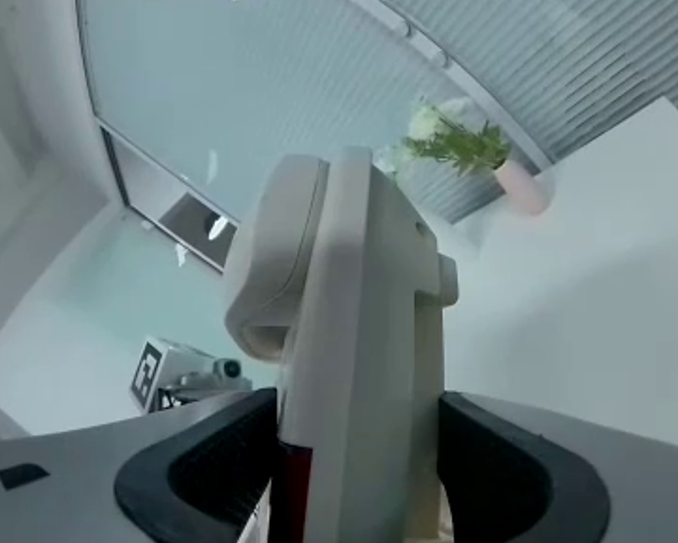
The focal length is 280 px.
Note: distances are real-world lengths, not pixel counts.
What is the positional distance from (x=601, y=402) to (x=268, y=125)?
928mm

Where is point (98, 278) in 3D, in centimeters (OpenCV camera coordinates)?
(-164.1, 7.3, 164.2)

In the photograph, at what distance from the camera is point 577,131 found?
0.435 m

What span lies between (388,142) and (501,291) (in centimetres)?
45.2

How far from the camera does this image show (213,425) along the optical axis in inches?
2.88

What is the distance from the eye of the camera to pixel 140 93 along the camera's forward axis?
2.793 ft

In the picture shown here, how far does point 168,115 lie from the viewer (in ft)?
2.939

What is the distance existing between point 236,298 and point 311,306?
32 mm

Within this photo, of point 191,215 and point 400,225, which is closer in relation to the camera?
point 400,225

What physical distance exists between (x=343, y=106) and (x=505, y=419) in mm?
720

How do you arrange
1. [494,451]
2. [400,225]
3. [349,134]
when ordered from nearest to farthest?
[494,451] → [400,225] → [349,134]

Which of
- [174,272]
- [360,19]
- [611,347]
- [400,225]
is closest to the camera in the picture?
[400,225]

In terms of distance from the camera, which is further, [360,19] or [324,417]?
[360,19]

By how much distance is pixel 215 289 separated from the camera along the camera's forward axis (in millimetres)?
1993

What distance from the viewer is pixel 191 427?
0.070m

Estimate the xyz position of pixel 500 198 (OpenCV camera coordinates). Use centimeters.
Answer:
(36.9, -16.3, 58.0)

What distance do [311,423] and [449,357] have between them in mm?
452

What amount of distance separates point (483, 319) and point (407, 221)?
413mm

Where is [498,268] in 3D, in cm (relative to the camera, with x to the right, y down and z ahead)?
(28.7, -0.2, 47.1)

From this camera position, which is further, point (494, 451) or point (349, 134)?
point (349, 134)

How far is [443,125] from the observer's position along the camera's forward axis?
0.426 m

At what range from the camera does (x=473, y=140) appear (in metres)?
0.427

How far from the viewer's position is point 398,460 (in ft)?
0.273
